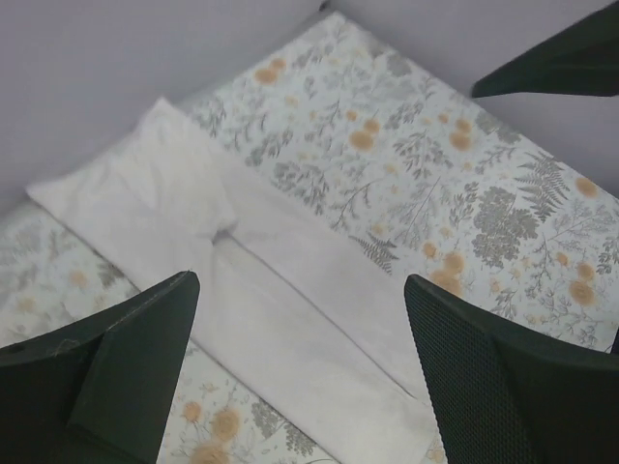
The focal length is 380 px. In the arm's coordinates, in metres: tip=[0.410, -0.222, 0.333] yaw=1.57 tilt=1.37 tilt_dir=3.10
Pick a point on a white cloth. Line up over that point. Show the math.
White cloth: pixel (300, 316)
Going straight down, the gripper lands at: (248, 382)
Gap right in the picture ~ 0.058 m
Gap up in the picture ~ 0.079 m
Picture right, in the arm's axes = (cos(yaw), sin(yaw)) = (cos(1.57), sin(1.57)) = (0.001, 1.000)
Picture up, in the arm's axes = (-sin(yaw), cos(yaw)) = (-1.000, 0.001)
Move = gap right * picture right + gap up * picture up = 0.058 * (0.001, 1.000) + 0.079 * (-1.000, 0.001) = (-0.079, 0.058) m
Target = tip + move = (0.410, -0.222) + (-0.079, 0.058) = (0.331, -0.164) m
Distance to move = sqrt((-0.079)**2 + 0.058**2) = 0.098 m
Lined up before moving (within 0.02 m)? 0.098 >= 0.02, so no
